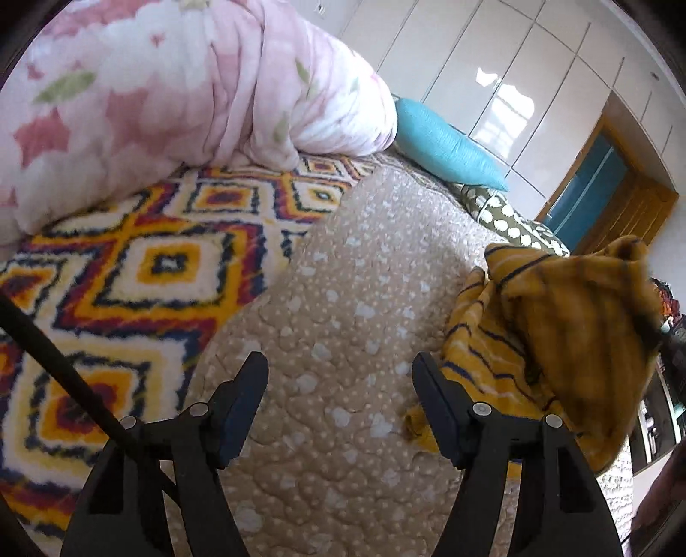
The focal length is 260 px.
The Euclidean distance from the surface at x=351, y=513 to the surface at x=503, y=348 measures 190 millimeters.
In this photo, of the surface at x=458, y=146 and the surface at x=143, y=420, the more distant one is the surface at x=458, y=146.
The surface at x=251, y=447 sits 111 millimeters from the camera.
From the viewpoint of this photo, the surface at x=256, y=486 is 97 millimeters away.
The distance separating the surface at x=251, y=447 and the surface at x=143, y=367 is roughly 77 millimeters.
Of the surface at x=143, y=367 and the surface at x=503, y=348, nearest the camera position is the surface at x=143, y=367.
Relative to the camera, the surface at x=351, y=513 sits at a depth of 102 millimeters.
